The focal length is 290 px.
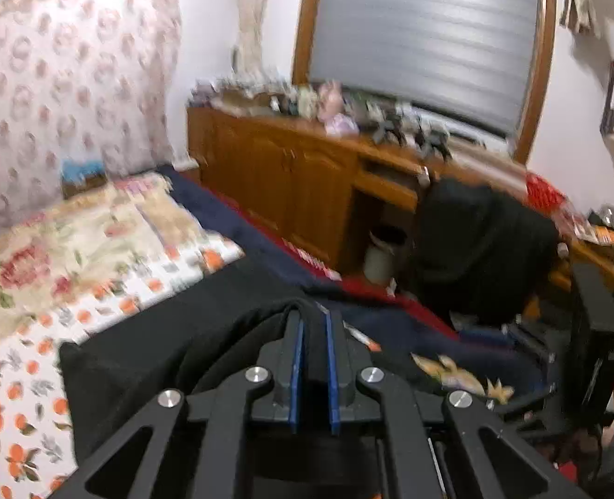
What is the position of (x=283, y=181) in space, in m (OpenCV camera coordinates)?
(-0.129, -0.367, 1.525)

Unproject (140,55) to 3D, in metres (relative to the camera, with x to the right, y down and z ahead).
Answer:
(-1.136, -1.283, 1.341)

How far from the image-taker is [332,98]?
139.8 cm

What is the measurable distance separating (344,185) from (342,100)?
0.564 meters

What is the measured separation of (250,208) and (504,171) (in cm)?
150.4

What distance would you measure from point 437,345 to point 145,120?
6.969 feet

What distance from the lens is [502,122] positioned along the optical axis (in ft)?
3.509

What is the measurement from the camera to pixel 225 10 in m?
1.579

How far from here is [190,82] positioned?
1781 millimetres

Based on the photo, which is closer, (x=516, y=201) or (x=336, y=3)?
(x=516, y=201)

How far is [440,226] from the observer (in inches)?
24.99

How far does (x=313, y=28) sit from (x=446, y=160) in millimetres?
1260

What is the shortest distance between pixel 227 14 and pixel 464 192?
7.339ft

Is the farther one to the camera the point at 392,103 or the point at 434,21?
the point at 392,103

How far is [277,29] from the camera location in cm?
155.3

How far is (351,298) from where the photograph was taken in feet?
2.379

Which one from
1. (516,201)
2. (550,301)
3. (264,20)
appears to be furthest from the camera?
(264,20)

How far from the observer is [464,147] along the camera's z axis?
1.157 m

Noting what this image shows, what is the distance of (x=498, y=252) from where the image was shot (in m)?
0.547

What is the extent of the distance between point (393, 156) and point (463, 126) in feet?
1.738

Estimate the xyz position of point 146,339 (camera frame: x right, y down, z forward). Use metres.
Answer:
(-0.184, 0.103, 0.277)

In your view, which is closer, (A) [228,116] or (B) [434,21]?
(B) [434,21]

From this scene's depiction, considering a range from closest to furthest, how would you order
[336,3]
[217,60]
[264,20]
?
[336,3], [264,20], [217,60]
